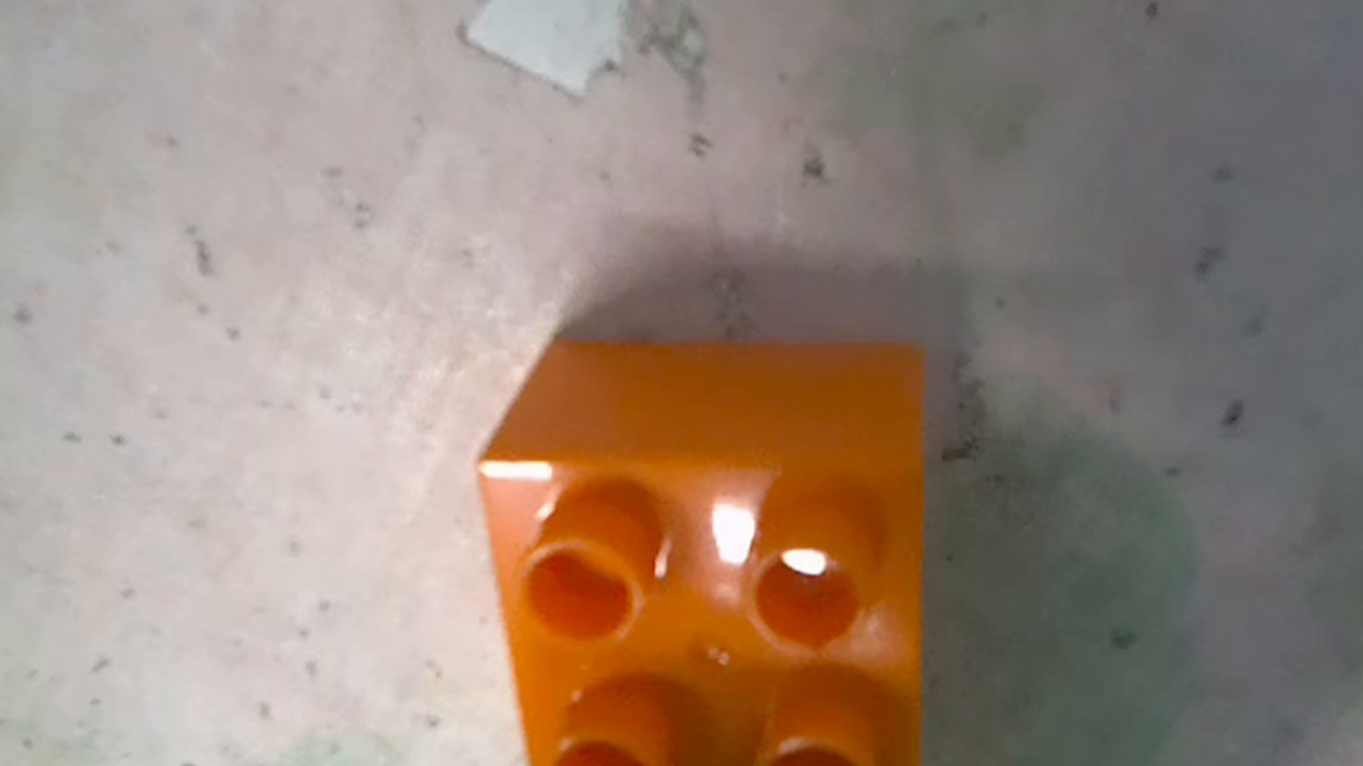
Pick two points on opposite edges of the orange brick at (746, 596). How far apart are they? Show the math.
True span: about 3.0 cm
Endpoints: (502, 601), (921, 594)
Apparent span = sqrt((921 - 502)^2 + (601 - 594)^2) = 419 px
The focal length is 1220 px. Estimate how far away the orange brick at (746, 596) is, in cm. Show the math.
Distance = focal length * true span / apparent span = 1220 * 3.0 / 419 = 8.7 cm
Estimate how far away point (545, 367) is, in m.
0.10
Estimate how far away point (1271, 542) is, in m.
0.11
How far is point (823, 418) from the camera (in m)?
0.09
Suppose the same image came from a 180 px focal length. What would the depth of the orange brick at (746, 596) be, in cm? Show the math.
Distance = focal length * true span / apparent span = 180 * 3.0 / 419 = 1.3 cm
